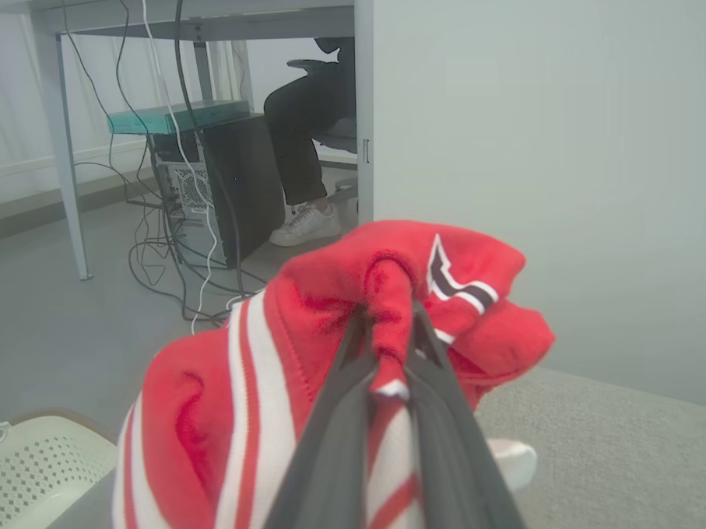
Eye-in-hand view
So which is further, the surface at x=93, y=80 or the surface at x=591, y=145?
surface at x=93, y=80

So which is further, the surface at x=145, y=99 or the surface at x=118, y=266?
surface at x=145, y=99

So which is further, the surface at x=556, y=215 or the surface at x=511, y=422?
surface at x=556, y=215

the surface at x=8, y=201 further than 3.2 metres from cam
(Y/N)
N

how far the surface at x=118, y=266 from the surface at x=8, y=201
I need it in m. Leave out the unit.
0.88

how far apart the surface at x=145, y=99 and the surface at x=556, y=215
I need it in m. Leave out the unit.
2.53

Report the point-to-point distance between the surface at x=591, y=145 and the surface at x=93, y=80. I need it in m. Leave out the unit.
2.44

